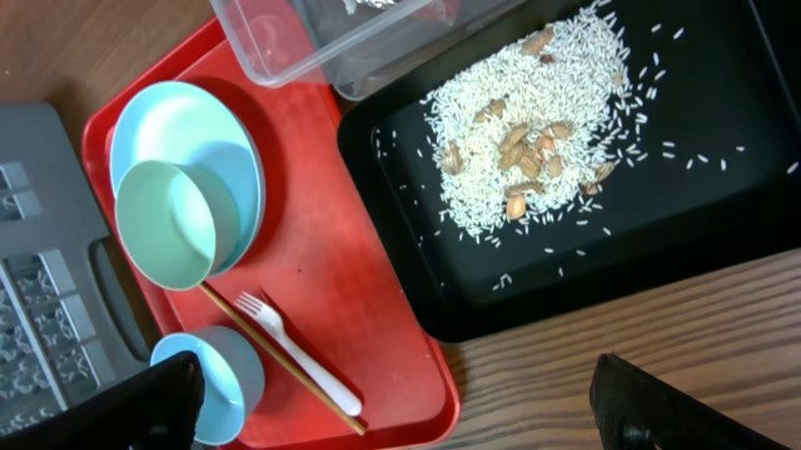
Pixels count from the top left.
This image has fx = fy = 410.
### Distance of the white fork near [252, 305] from the gripper fingertips, in centimetres? No need to be exact. Just the number.
34

### Is the wooden chopstick beyond where the jaws end up after a 40 centimeters advance along their pointing direction?
No.

### By how much, and which way, is the wooden chopstick off to the side of the gripper, in centimetres? No need to be exact. Just the number. Use signs: + is right.
-10

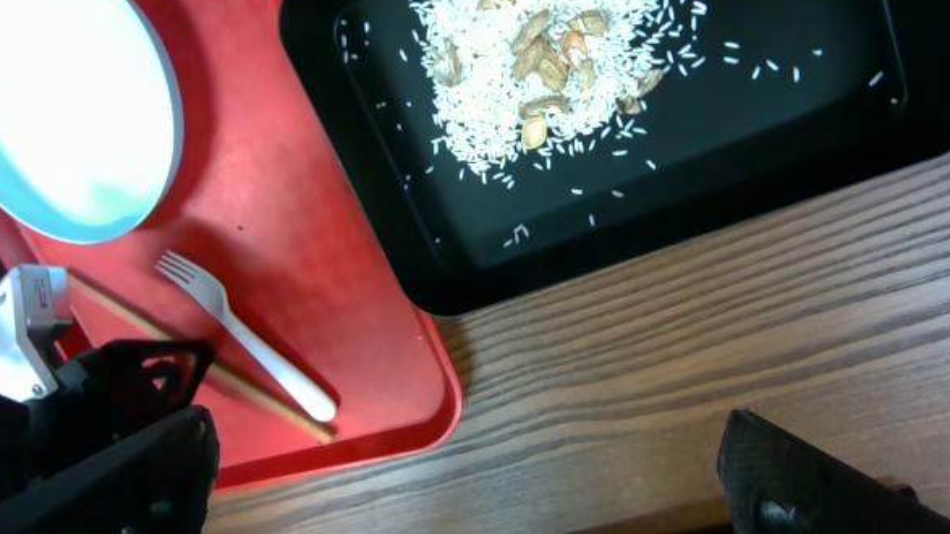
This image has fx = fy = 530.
### Distance of the wooden stick from the gripper fingertips, in centimetres? No need to be exact. Just the number.
33

### Is the white fork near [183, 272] beyond where the jaws end up after a 47 centimeters advance along their pointing direction?
No.

### By how much, and which way, is the white fork off to the side of the gripper, in centimetres? No need to be exact. Just the number. Positive means right.
-20

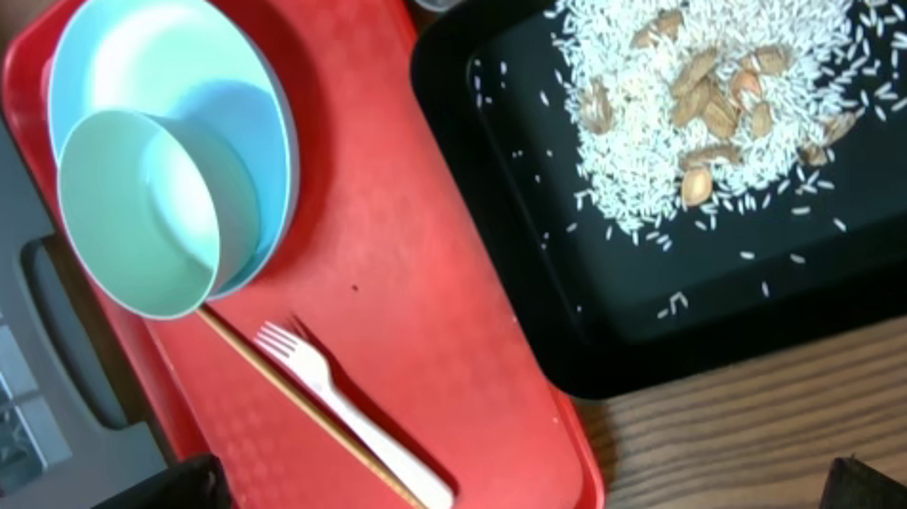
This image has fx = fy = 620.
### Distance of the pale mint bowl near [159, 203] from the gripper fingertips, in centimetres? No need to be exact. Just the number.
38

### Is the white fork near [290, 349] beyond where the jaws end up after a 30 centimeters advance along their pointing direction?
No.

### By how much, and which way, is the white fork off to the side of the gripper, in centimetres? No need to be exact. Just the number. Count right as positive.
-15

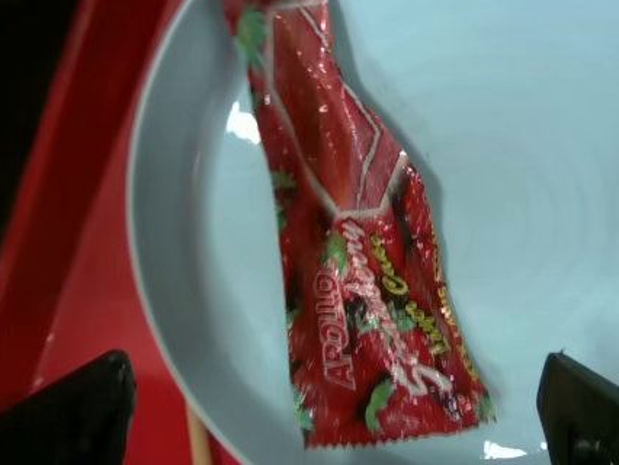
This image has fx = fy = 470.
### Distance of the plate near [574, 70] from the gripper fingertips, in centimetres? No need to be exact. Just the number.
10

